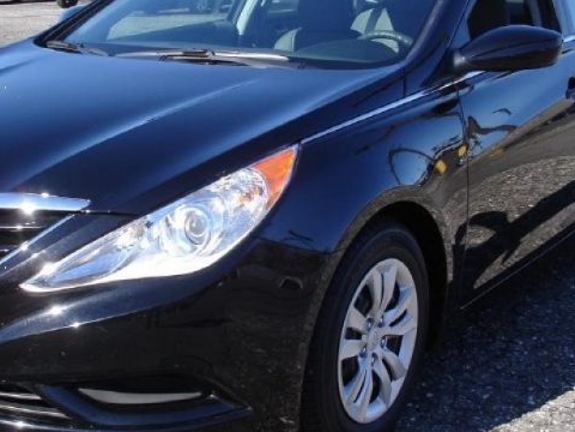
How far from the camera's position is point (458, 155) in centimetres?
353

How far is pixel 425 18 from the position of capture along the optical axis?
379 cm

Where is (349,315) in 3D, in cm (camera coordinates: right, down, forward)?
(18, 29, 305)

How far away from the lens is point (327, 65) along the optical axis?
361 cm

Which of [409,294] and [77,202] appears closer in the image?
[77,202]

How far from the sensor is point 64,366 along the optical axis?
104 inches

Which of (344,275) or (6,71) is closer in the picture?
(344,275)

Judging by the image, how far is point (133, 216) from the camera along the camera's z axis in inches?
106

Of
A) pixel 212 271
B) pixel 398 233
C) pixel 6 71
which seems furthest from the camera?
pixel 6 71

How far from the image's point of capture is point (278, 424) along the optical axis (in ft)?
9.43

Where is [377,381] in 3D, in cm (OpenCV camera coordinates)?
(28, 52, 328)

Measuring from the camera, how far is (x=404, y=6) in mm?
3879

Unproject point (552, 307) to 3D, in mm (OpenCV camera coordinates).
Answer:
(1162, 402, 4631)

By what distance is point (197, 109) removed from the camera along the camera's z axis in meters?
3.16

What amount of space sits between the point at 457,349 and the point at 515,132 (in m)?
0.88

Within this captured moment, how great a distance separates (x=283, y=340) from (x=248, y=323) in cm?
12

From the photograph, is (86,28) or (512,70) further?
(86,28)

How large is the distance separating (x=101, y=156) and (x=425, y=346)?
4.54ft

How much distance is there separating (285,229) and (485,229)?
47.8 inches

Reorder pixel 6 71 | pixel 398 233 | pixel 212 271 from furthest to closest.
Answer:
1. pixel 6 71
2. pixel 398 233
3. pixel 212 271

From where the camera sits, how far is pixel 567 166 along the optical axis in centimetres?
441

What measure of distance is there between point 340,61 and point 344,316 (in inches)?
41.7

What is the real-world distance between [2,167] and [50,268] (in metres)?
0.39
